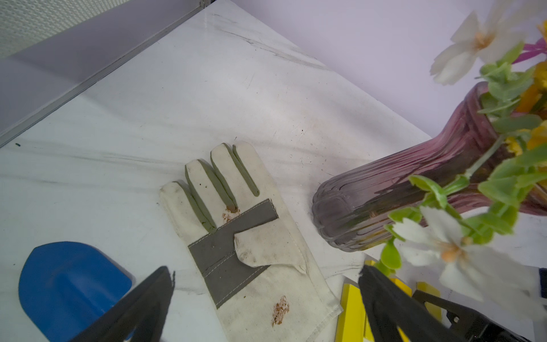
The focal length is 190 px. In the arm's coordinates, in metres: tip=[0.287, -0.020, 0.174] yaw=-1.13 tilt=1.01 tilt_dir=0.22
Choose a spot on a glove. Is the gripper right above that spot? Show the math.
Glove: at (274, 299)
Going straight down, the gripper lands at: (224, 280)
Offset right in the image: about 0.064 m
Offset up in the image: about -0.019 m
Image right, in the arm's axes = (cos(yaw), sin(yaw)) = (cos(-1.13), sin(-1.13)) = (0.427, -0.904)
Image up, in the arm's axes = (-sin(yaw), cos(yaw)) = (0.904, 0.427)
Move = offset right * image right + offset up * image up = 0.064 * (0.427, -0.904) + (-0.019) * (0.904, 0.427) = (0.010, -0.066) m
Target = tip + move = (0.287, -0.020) + (0.010, -0.066) = (0.297, -0.086) m
Distance to move = sqrt(0.010^2 + (-0.066)^2) = 0.067 m
Lined up (within 0.02 m)? 0.067 >= 0.02, so no
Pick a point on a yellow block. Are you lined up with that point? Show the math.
Yellow block: at (350, 327)
Going straight down, the gripper lands at: (224, 280)
Offset right in the image: about 0.161 m
Offset up in the image: about -0.047 m
Image right, in the arm's axes = (cos(yaw), sin(yaw)) = (cos(-1.13), sin(-1.13)) = (0.427, -0.904)
Image up, in the arm's axes = (-sin(yaw), cos(yaw)) = (0.904, 0.427)
Move = offset right * image right + offset up * image up = 0.161 * (0.427, -0.904) + (-0.047) * (0.904, 0.427) = (0.026, -0.166) m
Target = tip + move = (0.287, -0.020) + (0.026, -0.166) = (0.313, -0.186) m
Distance to move = sqrt(0.026^2 + (-0.166)^2) = 0.168 m
Lined up (within 0.02 m)? 0.168 >= 0.02, so no
